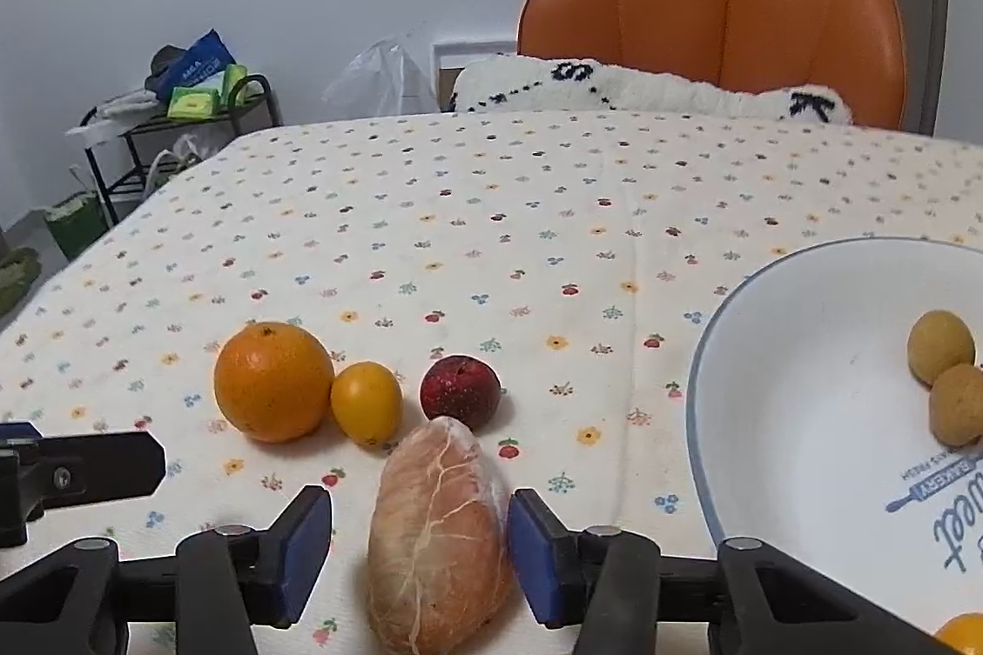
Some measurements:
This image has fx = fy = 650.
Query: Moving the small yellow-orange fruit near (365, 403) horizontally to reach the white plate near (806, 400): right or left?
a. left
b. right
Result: b
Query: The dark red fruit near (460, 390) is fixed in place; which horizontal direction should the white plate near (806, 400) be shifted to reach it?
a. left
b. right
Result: a
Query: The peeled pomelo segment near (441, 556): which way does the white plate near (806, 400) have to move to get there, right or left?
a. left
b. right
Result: a
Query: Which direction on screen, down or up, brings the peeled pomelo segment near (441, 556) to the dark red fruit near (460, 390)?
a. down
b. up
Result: b
